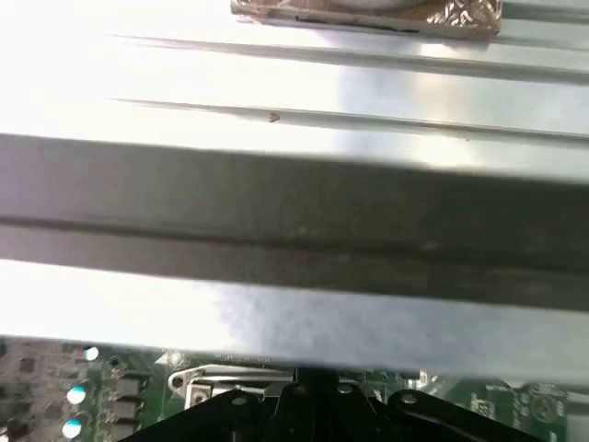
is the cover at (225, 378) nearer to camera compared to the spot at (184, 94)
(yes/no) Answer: Yes.
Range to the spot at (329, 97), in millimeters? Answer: About 218 millimeters.
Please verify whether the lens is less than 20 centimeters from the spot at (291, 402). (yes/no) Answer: Yes.
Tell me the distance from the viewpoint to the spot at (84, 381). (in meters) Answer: About 0.173 meters.
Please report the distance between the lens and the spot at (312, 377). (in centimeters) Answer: About 16.3 centimeters.
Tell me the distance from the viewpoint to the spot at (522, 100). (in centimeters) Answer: About 21.8 centimeters.
